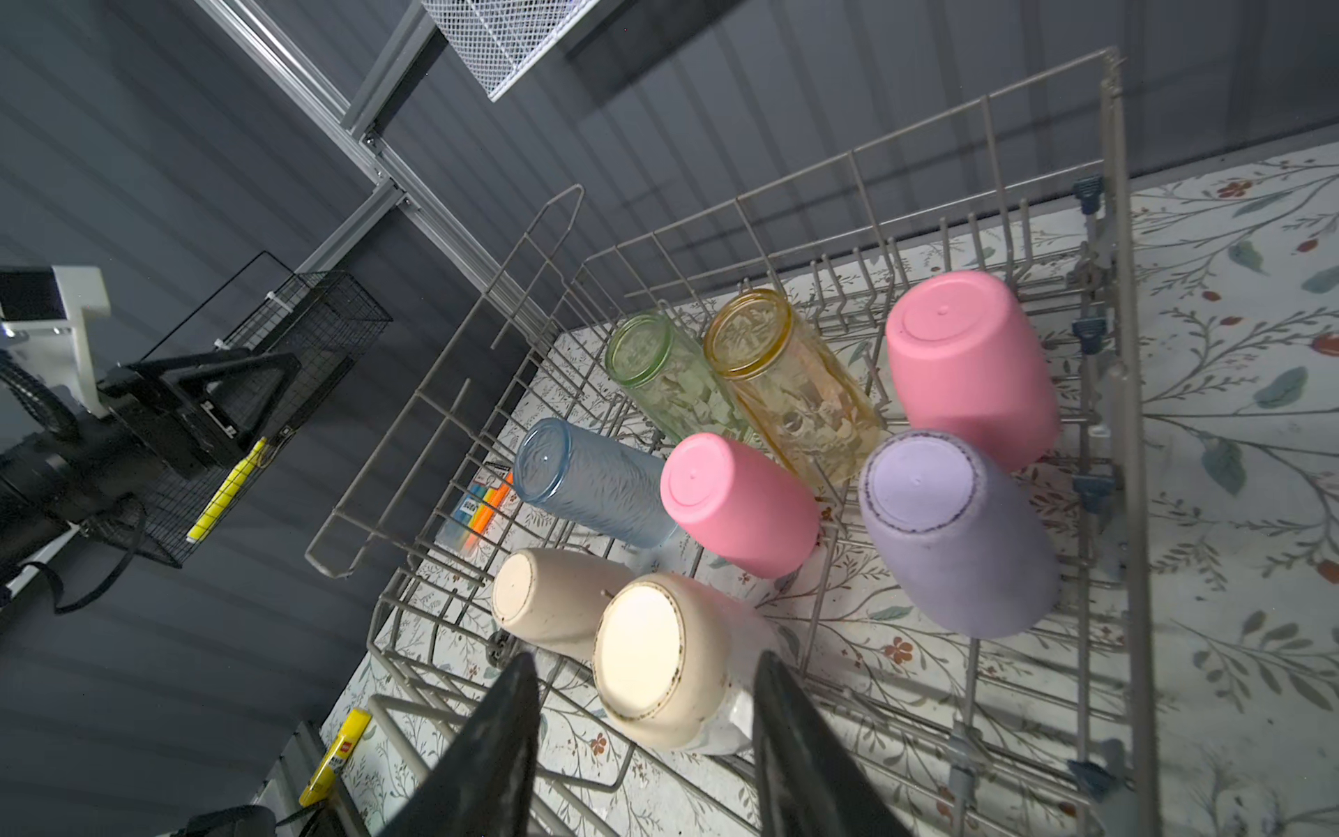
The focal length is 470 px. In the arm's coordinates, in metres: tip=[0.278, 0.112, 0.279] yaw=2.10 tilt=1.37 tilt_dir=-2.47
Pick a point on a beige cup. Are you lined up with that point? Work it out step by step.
Beige cup: at (555, 588)
Where the gripper would land if lowered straight down: below the image
Offset right in the image: about -0.172 m
Offset up in the image: about 0.139 m
Image right, in the arm's axes = (cos(yaw), sin(yaw)) = (cos(2.10), sin(2.10)) = (-0.505, 0.863)
Image up, in the arm's axes = (-sin(yaw), cos(yaw)) = (-0.863, -0.505)
Move = offset right * image right + offset up * image up = -0.172 * (-0.505, 0.863) + 0.139 * (-0.863, -0.505) = (-0.033, -0.219) m
Goal = tip + move = (0.278, 0.112) + (-0.033, -0.219) = (0.245, -0.107) m
Length of the move = sqrt((-0.033)^2 + (-0.219)^2) = 0.221 m
Lined up (within 0.02 m)? 0.221 >= 0.02, so no
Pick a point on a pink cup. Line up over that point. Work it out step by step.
Pink cup: at (736, 501)
Where the gripper would land if lowered straight down: below the image
Offset right in the image: about -0.023 m
Offset up in the image: about 0.142 m
Image right, in the arm's axes = (cos(yaw), sin(yaw)) = (cos(2.10), sin(2.10)) = (-0.505, 0.863)
Image up, in the arm's axes = (-sin(yaw), cos(yaw)) = (-0.863, -0.505)
Move = offset right * image right + offset up * image up = -0.023 * (-0.505, 0.863) + 0.142 * (-0.863, -0.505) = (-0.111, -0.092) m
Goal = tip + move = (0.278, 0.112) + (-0.111, -0.092) = (0.167, 0.020) m
Length of the move = sqrt((-0.111)^2 + (-0.092)^2) = 0.144 m
Lined up before moving (within 0.02 m)? 0.144 >= 0.02, so no
